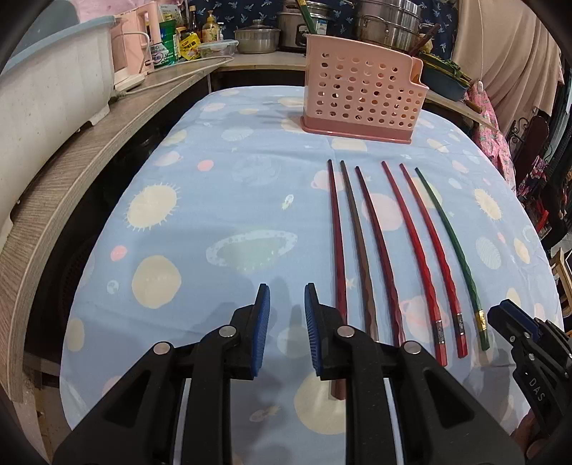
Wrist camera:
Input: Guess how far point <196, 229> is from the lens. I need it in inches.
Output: 7.3 in from the camera.
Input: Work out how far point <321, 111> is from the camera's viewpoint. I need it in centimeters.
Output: Point <321, 111> sits about 27.3 cm away.
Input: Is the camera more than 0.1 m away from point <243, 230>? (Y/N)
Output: Y
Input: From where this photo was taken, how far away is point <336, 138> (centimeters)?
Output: About 28.3 cm from the camera.
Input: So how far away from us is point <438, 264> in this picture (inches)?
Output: Somewhere near 6.7 in.
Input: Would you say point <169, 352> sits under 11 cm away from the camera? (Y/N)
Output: Y
